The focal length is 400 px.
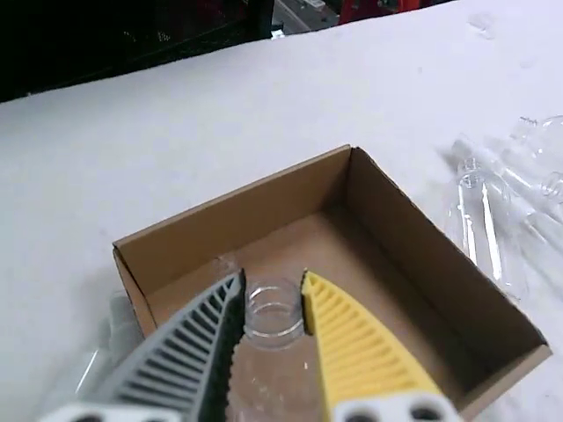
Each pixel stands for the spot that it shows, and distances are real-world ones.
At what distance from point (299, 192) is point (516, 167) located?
183 mm

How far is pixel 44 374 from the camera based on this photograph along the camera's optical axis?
24.4 cm

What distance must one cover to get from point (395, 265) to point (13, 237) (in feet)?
0.947

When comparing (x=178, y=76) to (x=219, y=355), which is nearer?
(x=219, y=355)

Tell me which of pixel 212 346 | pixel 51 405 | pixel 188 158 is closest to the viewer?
pixel 212 346

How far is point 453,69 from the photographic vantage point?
0.426 meters

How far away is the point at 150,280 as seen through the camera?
26.3cm

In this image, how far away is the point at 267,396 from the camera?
23.2 centimetres

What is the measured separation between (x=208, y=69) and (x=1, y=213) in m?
0.237

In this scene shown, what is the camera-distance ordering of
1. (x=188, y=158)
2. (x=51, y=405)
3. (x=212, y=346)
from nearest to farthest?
(x=212, y=346) → (x=51, y=405) → (x=188, y=158)

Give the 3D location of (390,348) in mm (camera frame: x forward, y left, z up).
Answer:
(96, -26, -33)

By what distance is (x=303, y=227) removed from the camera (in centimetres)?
30.4

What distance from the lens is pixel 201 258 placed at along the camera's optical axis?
11.01 inches

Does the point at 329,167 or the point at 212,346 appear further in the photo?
the point at 329,167

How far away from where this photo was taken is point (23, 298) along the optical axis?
0.275m

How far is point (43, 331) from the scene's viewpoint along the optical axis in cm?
26.1

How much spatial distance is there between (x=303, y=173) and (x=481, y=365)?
0.163 m

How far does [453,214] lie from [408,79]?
0.589 ft

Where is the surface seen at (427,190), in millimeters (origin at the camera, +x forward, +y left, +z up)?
(318, -116, 18)

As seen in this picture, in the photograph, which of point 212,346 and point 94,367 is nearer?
point 212,346

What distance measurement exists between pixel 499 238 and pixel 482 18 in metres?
0.349

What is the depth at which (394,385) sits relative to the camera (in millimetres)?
85

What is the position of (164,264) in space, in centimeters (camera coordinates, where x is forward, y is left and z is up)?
(26.2, 7.7, -3.4)
